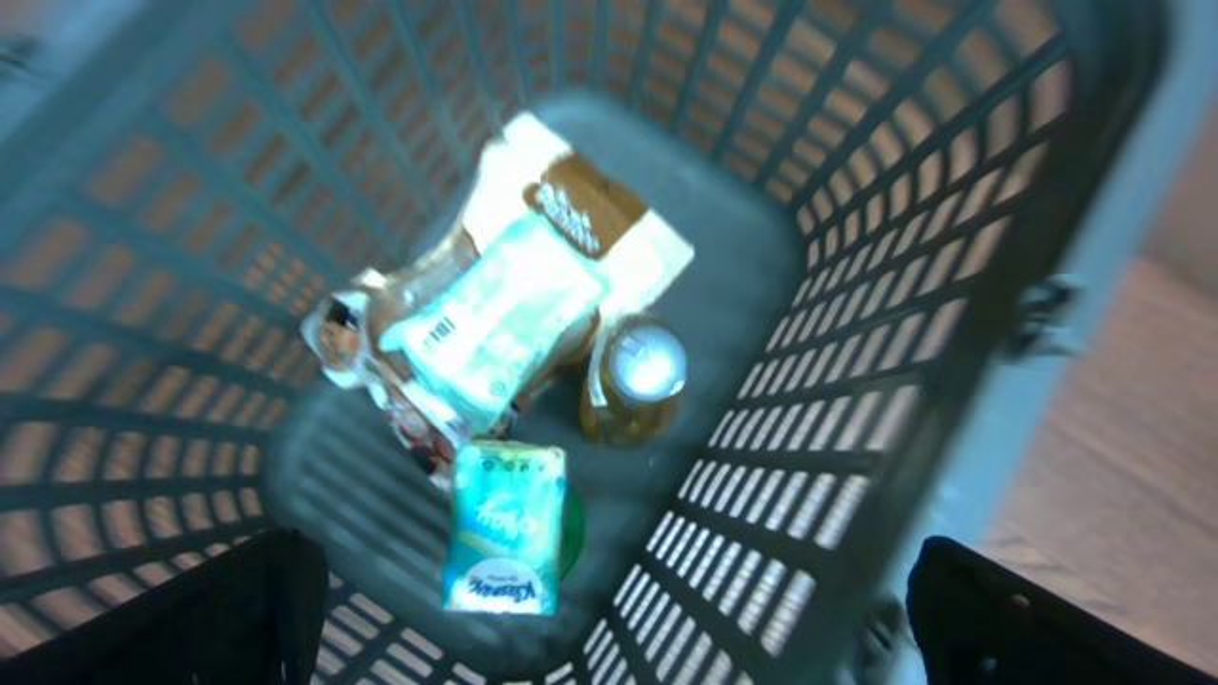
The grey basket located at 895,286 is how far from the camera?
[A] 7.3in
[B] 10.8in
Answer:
B
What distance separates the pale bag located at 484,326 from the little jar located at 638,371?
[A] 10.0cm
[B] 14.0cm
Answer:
B
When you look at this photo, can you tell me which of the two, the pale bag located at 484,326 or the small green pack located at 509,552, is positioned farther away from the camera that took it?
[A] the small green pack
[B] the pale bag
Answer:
B
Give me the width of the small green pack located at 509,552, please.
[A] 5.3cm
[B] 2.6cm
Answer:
A
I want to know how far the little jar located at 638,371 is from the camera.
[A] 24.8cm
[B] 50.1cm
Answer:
A
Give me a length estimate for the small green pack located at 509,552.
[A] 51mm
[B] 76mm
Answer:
B
